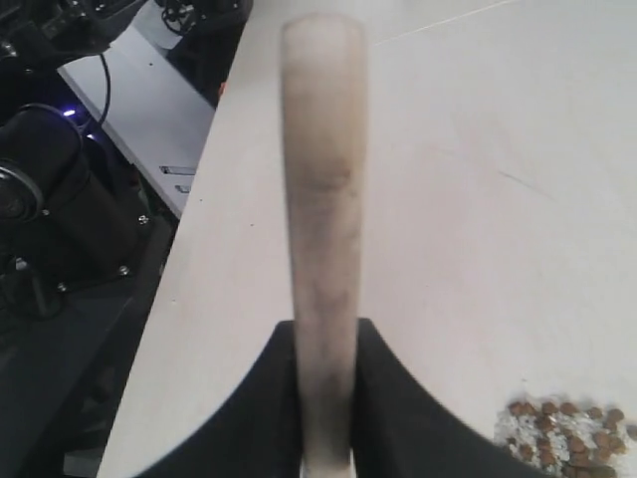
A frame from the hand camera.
1. How far does pixel (420, 56) lie from the point of view of this shot?
0.656 meters
2. Depth-wise, pixel (553, 86) or the handle at pixel (320, 229): which comes first?
The handle at pixel (320, 229)
3. What is the depth value of pixel (42, 279)?
0.486 meters
4. How far apart are pixel (597, 401) and the handle at pixel (320, 229) in real space, point to point?
0.286 meters
5. Out of pixel (439, 395) and pixel (240, 318), which is closer in?
Pixel (439, 395)
6. between pixel (597, 401) and pixel (132, 104) which is further from camera
Pixel (132, 104)
